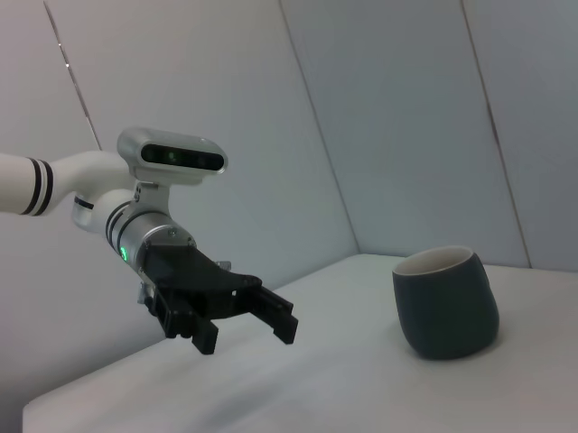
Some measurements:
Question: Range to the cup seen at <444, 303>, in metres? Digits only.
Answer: 0.503

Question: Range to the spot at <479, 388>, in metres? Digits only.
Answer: 0.451

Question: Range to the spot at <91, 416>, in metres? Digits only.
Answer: 0.648

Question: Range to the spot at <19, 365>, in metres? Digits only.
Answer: 0.797

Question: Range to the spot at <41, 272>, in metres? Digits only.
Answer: 0.808

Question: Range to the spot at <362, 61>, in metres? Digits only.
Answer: 0.821

